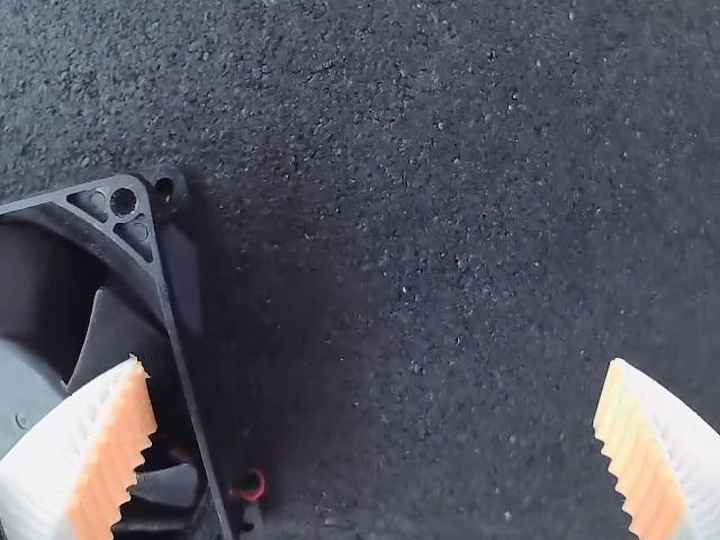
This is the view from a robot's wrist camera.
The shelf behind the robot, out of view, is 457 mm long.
Distance of the black cooling fan at <114, 293> from the lens? Answer in a sentence.
Answer: The camera is separated from the black cooling fan at <114, 293> by 10.1 cm.
What's the 3D distance the point at <321, 243> to the point at <378, 277>? Answer in a sentence.
Answer: The straight-line distance between the point at <321, 243> and the point at <378, 277> is 1.4 cm.
Where along the depth axis is the point at <321, 243>, counting from the camera? Tell me briefly.
Answer: The camera depth at the point at <321, 243> is 13.1 cm.
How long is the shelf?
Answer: The shelf is 457 mm long.
From the camera, how far is the point at <545, 503>? Answer in a sentence.
Answer: The picture puts the point at <545, 503> at a depth of 15.1 cm.
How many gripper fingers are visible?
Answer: There are two gripper fingers visible.
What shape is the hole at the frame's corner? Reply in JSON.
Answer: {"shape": "round"}
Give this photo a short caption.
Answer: Black fan on a dark, rough surface
